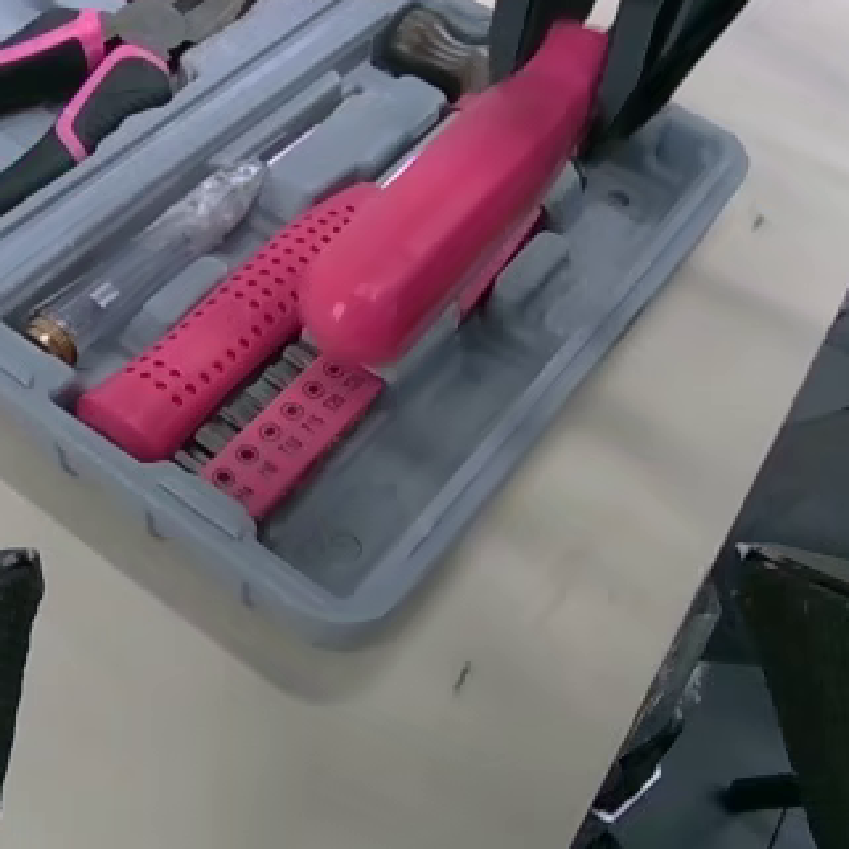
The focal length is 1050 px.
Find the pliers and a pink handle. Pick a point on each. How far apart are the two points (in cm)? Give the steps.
Pliers: pixel (104, 64), depth ≈ 27.9 cm
Pink handle: pixel (437, 231), depth ≈ 17.3 cm
Gap in the image plane ≈ 10.4 cm
Depth gap = 27.9 − 17.3 = 10.6 cm
Straight-line distance = √(gap in the image plane² + depth gap²) = √(10.4² + 10.6²) = 14.8 cm
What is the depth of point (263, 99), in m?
0.28
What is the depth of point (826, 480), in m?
0.42
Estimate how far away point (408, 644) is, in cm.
21.3
